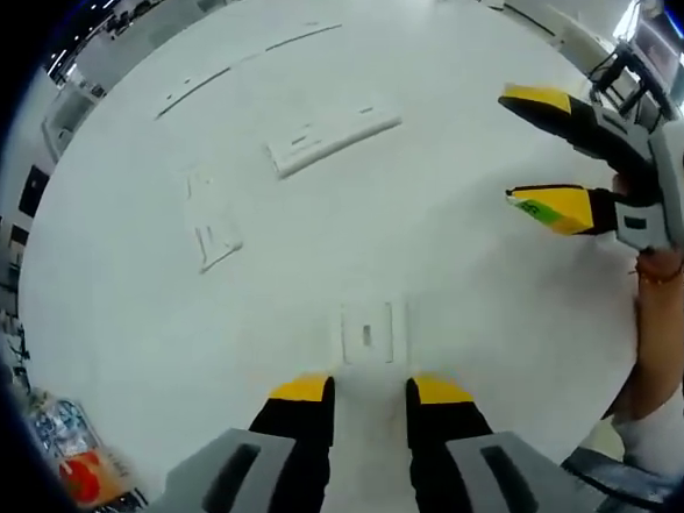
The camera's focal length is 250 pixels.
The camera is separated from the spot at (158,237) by 0.177 m.
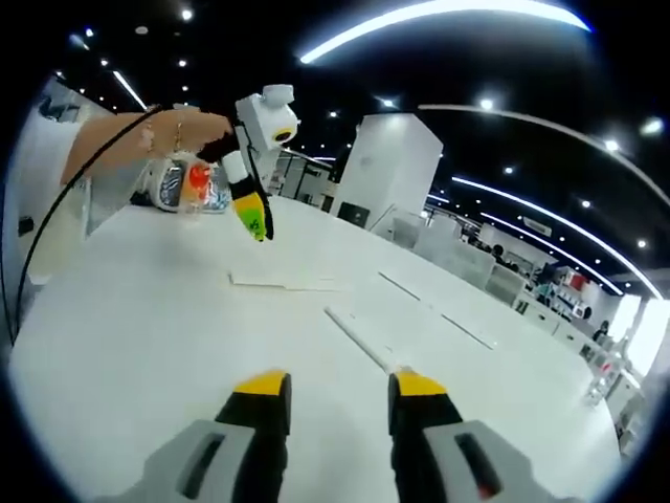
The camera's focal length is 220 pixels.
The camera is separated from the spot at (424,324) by 0.313 m.
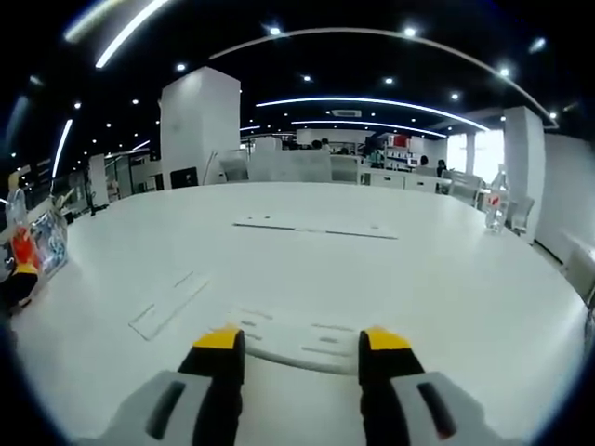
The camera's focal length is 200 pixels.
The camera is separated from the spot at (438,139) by 4.500 m.
